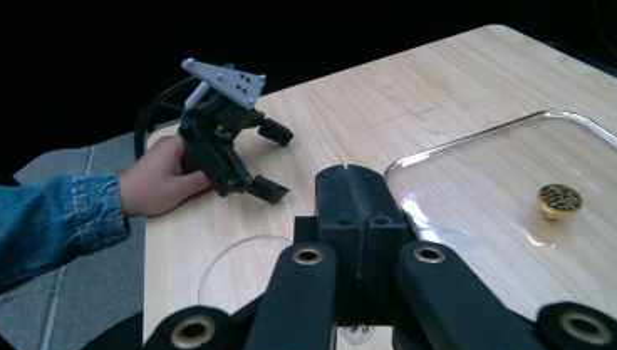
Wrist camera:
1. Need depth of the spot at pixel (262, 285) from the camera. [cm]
32.9 centimeters
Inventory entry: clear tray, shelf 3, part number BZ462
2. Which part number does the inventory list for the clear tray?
BZ462
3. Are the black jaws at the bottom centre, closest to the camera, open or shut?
Shut
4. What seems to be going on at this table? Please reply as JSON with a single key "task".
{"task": "a person holding a black gripper device at a wooden table"}
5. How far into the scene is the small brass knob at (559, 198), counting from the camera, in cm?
30.6 centimeters
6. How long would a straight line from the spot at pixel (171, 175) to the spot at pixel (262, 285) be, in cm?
15.9 centimeters
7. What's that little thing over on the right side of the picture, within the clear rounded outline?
It is a small, round, gold-coloured knob with a dark pattern on top.
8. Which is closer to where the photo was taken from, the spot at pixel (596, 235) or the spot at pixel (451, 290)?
the spot at pixel (451, 290)
